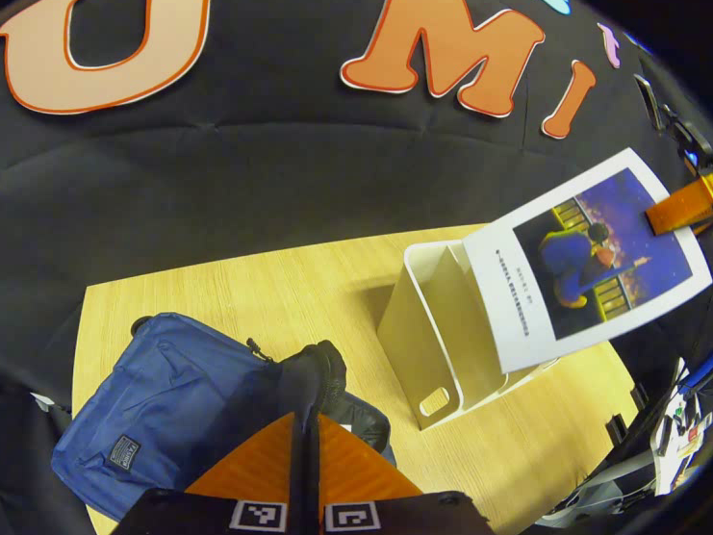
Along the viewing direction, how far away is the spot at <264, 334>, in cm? 48.7 centimetres
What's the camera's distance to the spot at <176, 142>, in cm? 33.0 centimetres
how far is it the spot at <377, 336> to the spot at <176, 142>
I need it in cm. 47.7 centimetres
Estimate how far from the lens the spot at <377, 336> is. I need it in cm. 53.6 centimetres
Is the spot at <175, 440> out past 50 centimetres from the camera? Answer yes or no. no
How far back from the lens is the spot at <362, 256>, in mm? 678 millimetres
